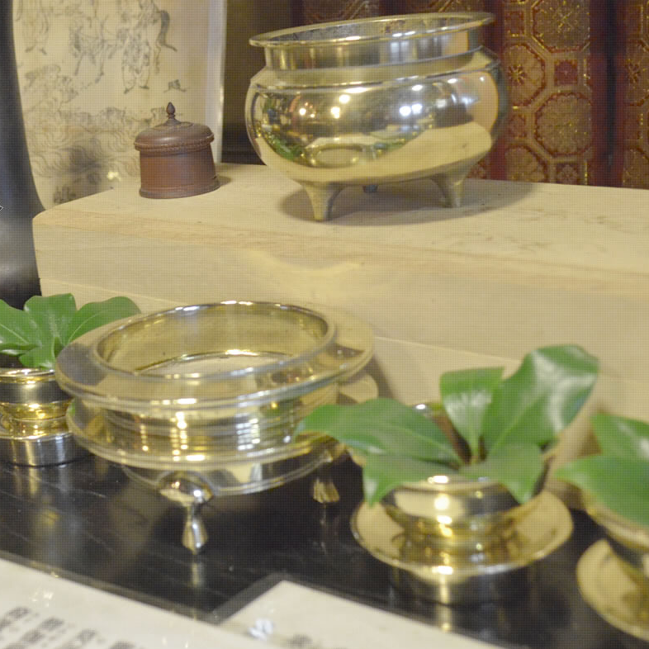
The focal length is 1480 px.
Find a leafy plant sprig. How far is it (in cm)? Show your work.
Position in the image: (476, 419)
Opposite edges: (298, 428), (590, 394)
Apparent size = sqrt((590 - 298)^2 + (428 - 394)^2) = 294 px
True size ≈ 11.0 cm
Depth = focal length * true size / apparent size = 1480 * 11.0 / 294 = 55.4 cm
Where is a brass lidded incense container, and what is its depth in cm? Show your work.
Position in the image: (213, 397)
Opposite edges: (70, 416), (365, 365)
Apparent size = sqrt((365 - 70)^2 + (416 - 365)^2) = 299 px
True size ≈ 12.4 cm
Depth = focal length * true size / apparent size = 1480 * 12.4 / 299 = 61.4 cm
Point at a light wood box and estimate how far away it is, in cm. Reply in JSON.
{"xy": [491, 280], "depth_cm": 61.4}
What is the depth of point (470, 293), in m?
0.623
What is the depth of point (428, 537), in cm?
57.5
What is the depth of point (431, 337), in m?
0.645
